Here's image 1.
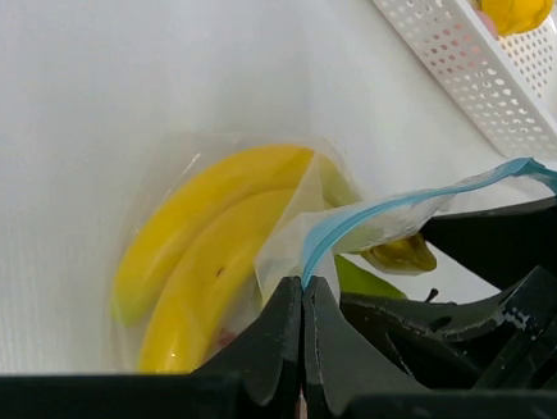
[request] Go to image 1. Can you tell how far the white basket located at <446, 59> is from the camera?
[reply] approximately 0.408 m
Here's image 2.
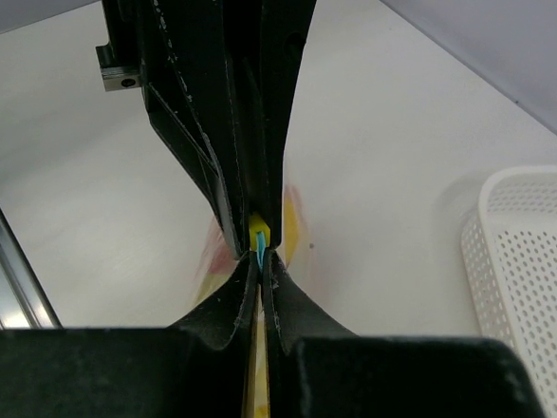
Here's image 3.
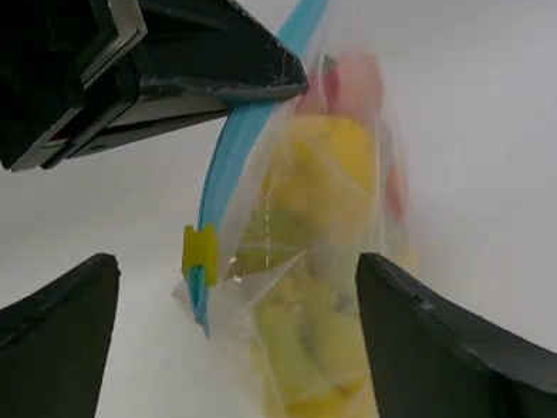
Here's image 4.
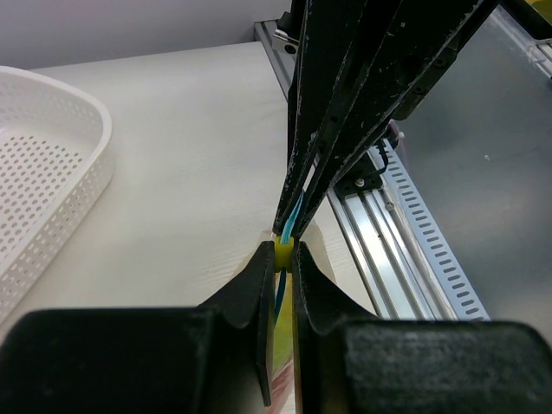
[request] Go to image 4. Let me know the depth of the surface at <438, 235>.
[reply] approximately 0.453 m
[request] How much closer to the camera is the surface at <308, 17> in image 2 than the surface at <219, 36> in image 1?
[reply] 0.226 m
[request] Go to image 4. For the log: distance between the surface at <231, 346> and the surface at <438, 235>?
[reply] approximately 0.467 m
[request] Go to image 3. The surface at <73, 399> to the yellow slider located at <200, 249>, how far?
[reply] approximately 0.071 m
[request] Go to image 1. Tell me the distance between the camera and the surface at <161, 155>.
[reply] approximately 0.316 m
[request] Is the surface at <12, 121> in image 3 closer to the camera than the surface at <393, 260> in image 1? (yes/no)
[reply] yes
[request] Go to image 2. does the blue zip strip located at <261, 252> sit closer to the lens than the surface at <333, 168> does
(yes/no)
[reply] yes
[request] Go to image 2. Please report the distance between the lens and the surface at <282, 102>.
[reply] approximately 0.131 m
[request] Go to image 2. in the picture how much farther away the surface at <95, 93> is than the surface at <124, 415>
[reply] approximately 0.491 m
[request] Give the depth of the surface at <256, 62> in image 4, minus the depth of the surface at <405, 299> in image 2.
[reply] 0.176 m
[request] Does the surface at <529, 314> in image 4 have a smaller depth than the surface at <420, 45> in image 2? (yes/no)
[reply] yes
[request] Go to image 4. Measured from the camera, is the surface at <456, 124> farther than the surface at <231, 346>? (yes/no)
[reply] yes
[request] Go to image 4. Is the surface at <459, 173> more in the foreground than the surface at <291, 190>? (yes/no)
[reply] no
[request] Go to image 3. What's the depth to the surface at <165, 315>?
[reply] approximately 0.400 m
